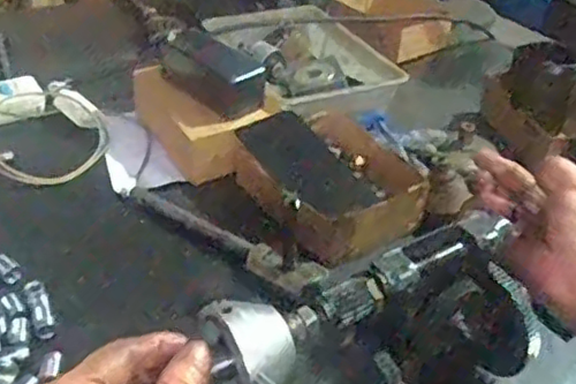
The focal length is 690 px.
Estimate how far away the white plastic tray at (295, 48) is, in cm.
86.2
